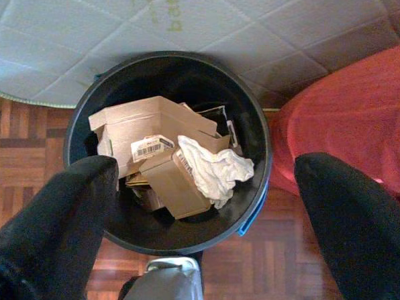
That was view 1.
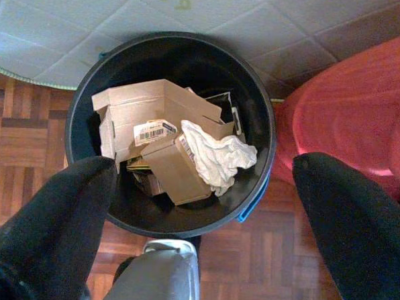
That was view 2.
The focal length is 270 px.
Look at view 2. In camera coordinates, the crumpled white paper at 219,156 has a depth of 0.464 m.
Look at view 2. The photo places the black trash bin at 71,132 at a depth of 0.404 m.
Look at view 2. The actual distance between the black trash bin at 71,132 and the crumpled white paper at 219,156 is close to 0.236 m.
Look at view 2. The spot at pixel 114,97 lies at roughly 0.449 m from the camera.
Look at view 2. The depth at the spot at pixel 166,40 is 0.391 m.
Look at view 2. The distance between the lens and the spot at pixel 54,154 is 0.685 m.
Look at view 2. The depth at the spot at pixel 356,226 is 0.069 m.
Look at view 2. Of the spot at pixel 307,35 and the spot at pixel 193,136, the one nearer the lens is the spot at pixel 307,35.
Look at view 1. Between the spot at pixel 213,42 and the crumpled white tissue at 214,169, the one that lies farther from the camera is the crumpled white tissue at 214,169.
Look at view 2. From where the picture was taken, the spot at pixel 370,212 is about 0.065 m away.
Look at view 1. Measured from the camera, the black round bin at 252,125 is 0.441 m away.
